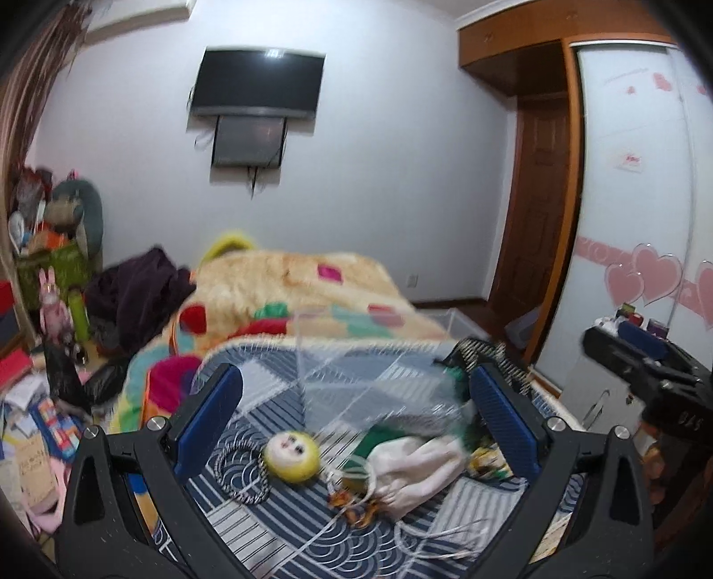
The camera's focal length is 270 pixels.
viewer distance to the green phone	not in view
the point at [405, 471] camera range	0.165 m
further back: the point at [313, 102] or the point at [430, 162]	the point at [430, 162]
